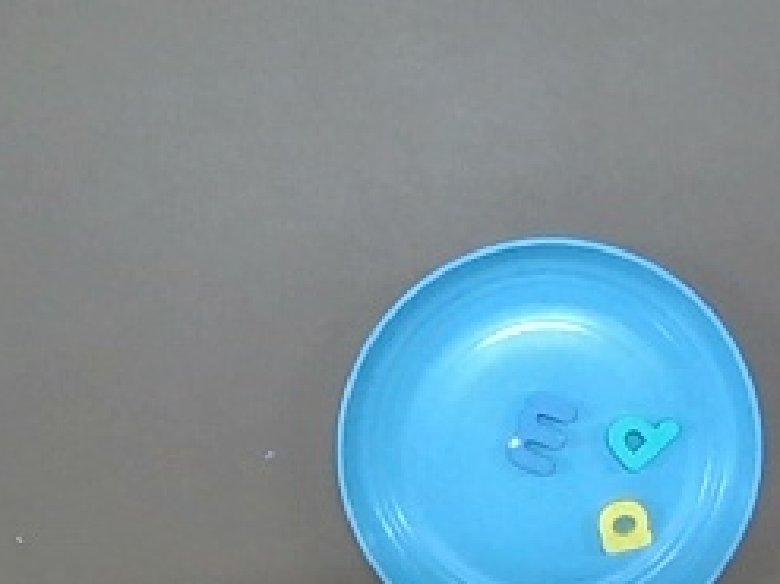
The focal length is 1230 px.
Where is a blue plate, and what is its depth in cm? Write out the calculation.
Location: (547, 415)
Edge pixels: (339, 448), (759, 448)
Size in pixels = 759 − 339 = 420 px
True size ≈ 19.6 cm
Depth = focal length × true size ÷ size in pixels = 1230 × 19.6 ÷ 420 = 57.4 cm
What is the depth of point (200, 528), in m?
0.60
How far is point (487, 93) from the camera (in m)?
0.57
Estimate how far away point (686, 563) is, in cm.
58.3
